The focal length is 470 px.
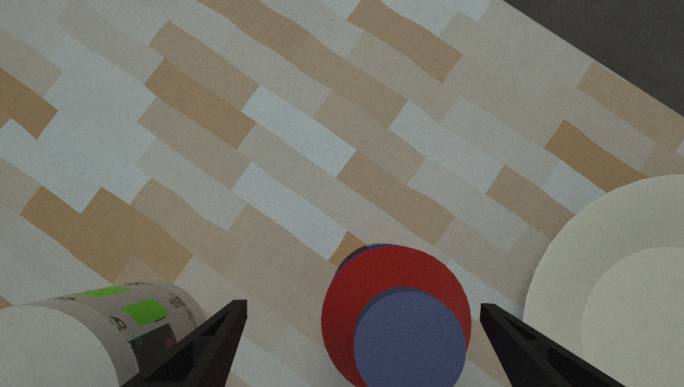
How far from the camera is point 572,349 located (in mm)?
244

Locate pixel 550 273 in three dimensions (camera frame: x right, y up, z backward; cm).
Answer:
(10.5, -4.1, -23.8)

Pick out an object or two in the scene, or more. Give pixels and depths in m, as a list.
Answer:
- bottle (396, 319): 0.127 m
- plate (619, 285): 0.250 m

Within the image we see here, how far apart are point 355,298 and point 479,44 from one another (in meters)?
0.183

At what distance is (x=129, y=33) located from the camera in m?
0.273

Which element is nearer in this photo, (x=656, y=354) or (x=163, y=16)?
(x=656, y=354)

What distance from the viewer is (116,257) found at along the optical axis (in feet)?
0.857

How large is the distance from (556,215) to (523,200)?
20mm

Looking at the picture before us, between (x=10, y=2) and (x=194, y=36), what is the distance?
0.112m

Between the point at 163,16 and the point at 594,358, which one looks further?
the point at 163,16

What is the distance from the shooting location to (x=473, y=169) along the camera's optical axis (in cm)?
26.1

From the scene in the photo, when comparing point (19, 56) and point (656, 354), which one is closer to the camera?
point (656, 354)

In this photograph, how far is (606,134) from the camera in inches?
10.30

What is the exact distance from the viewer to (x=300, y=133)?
26.5cm

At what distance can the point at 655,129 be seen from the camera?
261 mm

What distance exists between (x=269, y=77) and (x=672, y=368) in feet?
0.875

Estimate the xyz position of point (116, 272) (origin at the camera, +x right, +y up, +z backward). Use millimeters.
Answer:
(-125, -44, -260)

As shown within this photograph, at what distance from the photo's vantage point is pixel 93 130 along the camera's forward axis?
0.880 ft
